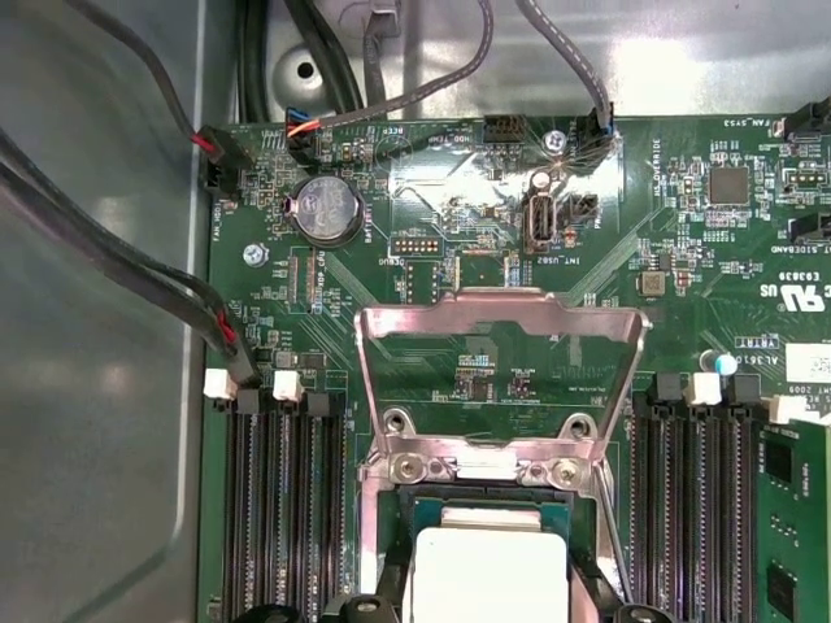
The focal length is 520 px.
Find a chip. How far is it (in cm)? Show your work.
Pixel: (729, 181)
Edges: (709, 186), (748, 186)
Apparent size = 748 - 709 = 39 px
True size ≈ 1.1 cm
Depth = focal length × true size / apparent size = 520 × 1.1 / 39 = 14.7 cm
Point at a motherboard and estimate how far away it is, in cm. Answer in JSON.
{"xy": [691, 221], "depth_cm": 15.6}
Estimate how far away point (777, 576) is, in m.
0.135
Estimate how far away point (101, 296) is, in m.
0.123
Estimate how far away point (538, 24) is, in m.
0.104
